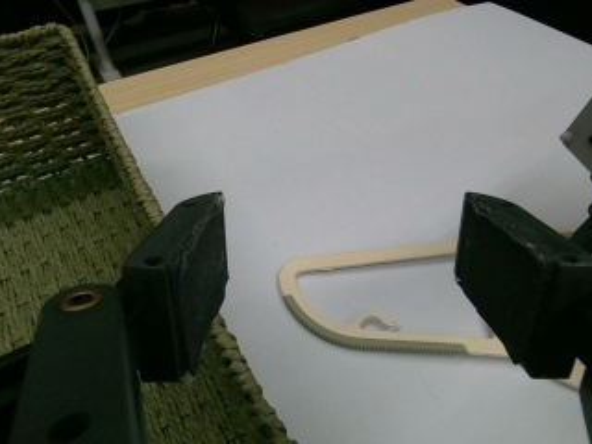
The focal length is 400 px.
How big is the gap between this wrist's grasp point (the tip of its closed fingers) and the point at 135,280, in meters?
0.054

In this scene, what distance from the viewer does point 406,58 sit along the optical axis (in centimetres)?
50.0

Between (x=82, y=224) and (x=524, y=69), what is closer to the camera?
(x=82, y=224)

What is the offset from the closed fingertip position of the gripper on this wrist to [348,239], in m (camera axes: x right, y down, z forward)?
(0.031, 0.018, 0.204)

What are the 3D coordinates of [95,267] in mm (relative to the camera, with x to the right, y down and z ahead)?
(-140, 32, 288)

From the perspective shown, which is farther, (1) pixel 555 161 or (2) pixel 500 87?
(2) pixel 500 87

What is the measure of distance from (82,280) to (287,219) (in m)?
0.152

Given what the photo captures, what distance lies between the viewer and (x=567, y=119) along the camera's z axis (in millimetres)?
419

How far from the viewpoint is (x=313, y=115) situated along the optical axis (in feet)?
1.373

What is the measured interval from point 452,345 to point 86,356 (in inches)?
9.33

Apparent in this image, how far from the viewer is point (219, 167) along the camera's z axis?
36.7cm

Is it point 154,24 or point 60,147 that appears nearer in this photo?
point 60,147

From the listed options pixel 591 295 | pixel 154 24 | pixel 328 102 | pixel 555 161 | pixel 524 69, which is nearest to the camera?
pixel 591 295

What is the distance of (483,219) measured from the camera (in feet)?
0.296

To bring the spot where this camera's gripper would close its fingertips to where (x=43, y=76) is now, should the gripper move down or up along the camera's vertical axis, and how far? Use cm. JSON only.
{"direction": "up", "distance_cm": 9.8}

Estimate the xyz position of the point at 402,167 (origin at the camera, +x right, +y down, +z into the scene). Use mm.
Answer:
(99, -51, 368)

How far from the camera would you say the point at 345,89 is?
45.2 cm

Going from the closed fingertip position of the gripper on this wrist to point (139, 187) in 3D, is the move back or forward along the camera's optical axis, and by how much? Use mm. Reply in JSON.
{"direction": "forward", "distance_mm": 69}

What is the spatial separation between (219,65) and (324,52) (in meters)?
0.137

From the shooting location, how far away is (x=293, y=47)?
556 millimetres

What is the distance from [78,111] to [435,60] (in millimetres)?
407

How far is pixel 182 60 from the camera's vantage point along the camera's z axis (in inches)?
67.55

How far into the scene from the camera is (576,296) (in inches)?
2.76

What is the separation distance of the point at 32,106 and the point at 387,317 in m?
0.296

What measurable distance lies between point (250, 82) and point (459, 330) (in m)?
0.345

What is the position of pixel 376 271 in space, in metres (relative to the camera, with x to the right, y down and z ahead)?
(0.060, 0.036, 0.293)

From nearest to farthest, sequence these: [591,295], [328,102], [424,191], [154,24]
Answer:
[591,295], [424,191], [328,102], [154,24]
